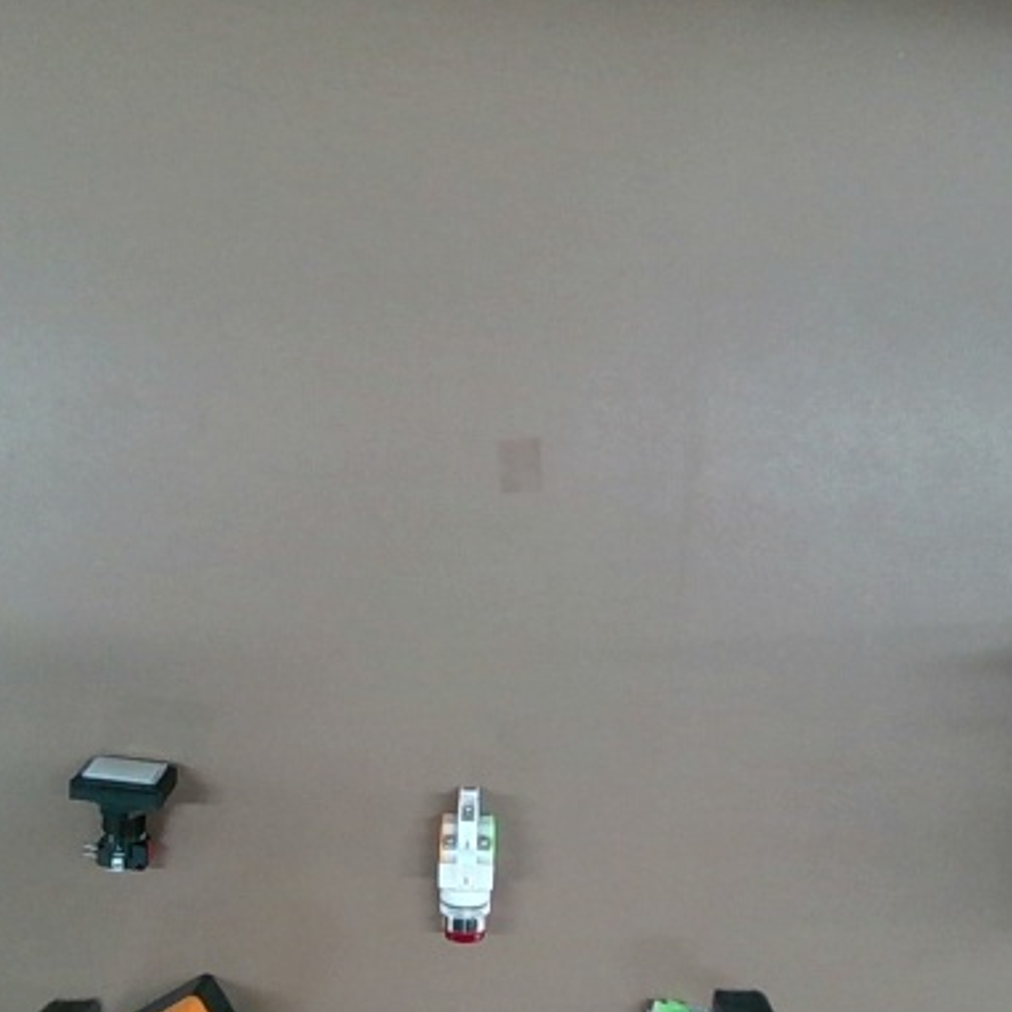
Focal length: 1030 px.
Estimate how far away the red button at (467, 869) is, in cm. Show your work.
True span ≈ 8.5 cm
Opposite edges: (467, 788), (467, 941)
Span in pixels = 941 - 788 = 153 px
Distance from the camera = focal length × true span / span in pixels = 1030 × 8.5 / 153 = 57.2 cm
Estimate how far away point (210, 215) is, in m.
0.55
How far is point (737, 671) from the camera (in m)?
0.58
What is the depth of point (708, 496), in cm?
57.3
